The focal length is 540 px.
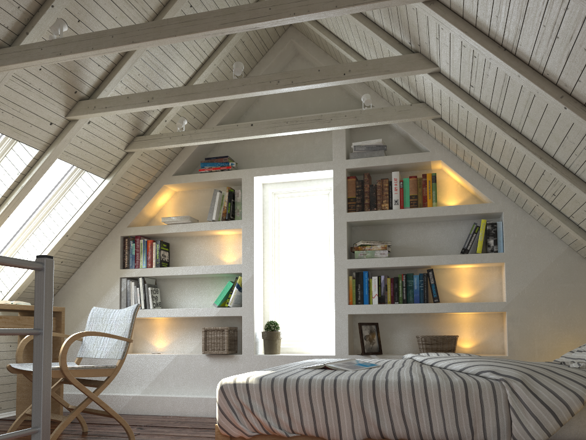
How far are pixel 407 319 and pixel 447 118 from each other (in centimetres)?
141

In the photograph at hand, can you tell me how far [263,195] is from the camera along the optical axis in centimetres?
430

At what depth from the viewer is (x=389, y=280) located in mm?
3734

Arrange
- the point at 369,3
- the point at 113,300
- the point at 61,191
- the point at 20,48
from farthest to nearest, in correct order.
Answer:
the point at 113,300, the point at 61,191, the point at 20,48, the point at 369,3

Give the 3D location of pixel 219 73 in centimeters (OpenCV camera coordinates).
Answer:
(-52, -103, 405)

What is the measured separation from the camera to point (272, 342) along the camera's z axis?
12.7 ft

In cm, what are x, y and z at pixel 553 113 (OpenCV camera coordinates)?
(102, -41, 219)

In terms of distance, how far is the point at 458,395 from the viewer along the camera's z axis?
1714mm

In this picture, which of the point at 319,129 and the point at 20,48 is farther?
the point at 319,129

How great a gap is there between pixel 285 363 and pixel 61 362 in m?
1.60

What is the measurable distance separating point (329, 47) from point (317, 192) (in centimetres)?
103

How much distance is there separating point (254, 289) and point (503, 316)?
69.1 inches

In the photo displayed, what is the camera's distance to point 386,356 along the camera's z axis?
11.8 ft

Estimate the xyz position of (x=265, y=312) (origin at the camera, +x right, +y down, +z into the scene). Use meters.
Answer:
(-0.21, 0.70, 4.11)

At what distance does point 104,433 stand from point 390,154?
273cm

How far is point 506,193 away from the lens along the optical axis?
3544mm

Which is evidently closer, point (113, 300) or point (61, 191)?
point (61, 191)

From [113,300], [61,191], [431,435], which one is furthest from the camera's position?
[113,300]

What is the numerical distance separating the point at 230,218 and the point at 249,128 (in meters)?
0.78

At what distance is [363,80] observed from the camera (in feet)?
9.33

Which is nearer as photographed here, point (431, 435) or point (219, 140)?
point (431, 435)

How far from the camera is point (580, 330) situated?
10.9 ft

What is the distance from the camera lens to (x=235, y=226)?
4.09 meters
